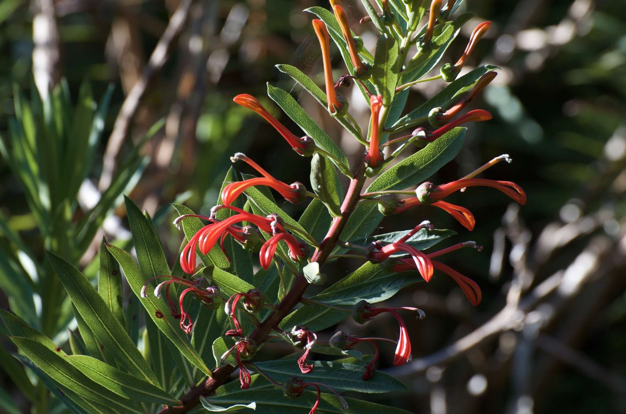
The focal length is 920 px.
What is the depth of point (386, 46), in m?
0.294
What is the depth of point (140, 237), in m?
0.315
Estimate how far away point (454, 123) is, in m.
0.304
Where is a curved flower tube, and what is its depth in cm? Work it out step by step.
Location: (452, 187)
Edges: (415, 190), (523, 189)
Span in the image = √((523 - 415)² + (190 - 189)²) = 108 px
Actual span ≈ 3.6 cm
Distance from the camera = focal length · actual span / span in the image = 920 · 3.6 / 108 = 30.7 cm
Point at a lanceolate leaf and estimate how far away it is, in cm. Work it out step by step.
Location: (333, 376)
Edges: (255, 363), (407, 388)
Span in the image = √((407 - 255)² + (388 - 363)²) = 154 px
Actual span ≈ 5.1 cm
Distance from the camera = focal length · actual span / span in the image = 920 · 5.1 / 154 = 30.5 cm
